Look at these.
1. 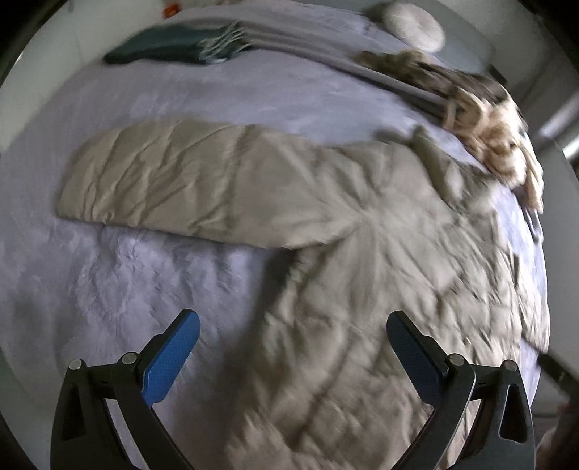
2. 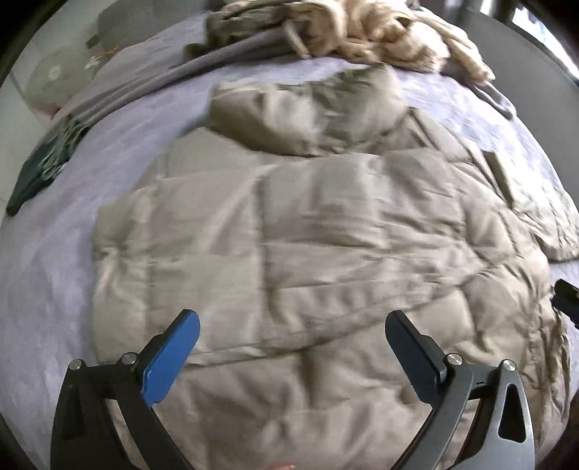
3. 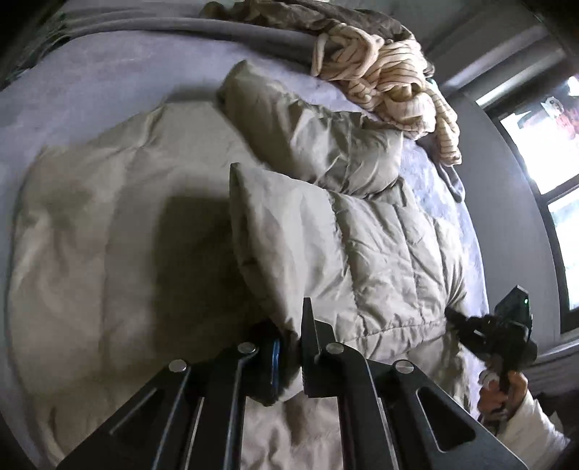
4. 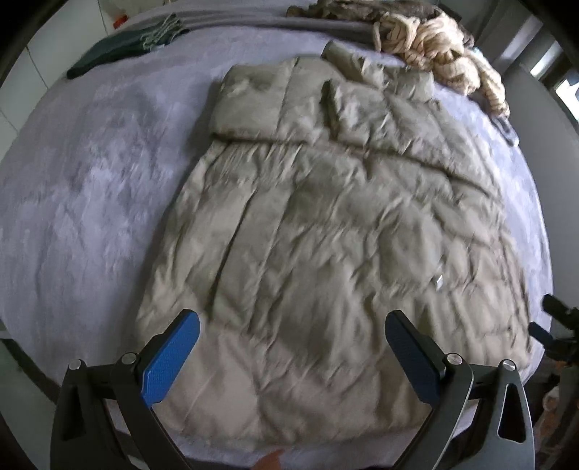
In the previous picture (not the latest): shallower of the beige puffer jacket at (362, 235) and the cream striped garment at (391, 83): the beige puffer jacket
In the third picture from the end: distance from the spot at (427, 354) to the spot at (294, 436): 105 mm
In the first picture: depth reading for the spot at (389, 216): 265 mm
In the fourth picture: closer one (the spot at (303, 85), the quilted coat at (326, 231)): the quilted coat at (326, 231)
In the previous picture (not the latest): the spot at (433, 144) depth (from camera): 513 mm
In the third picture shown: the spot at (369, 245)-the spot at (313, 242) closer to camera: the spot at (313, 242)
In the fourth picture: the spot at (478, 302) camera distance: 189 mm
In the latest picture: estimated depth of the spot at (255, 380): 157 mm
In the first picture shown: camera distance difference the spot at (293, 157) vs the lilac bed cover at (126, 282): 65 mm
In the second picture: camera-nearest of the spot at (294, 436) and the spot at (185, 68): the spot at (294, 436)
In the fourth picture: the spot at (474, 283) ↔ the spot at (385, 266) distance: 139 mm
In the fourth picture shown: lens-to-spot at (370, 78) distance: 294 mm
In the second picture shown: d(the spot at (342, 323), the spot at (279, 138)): 171 mm
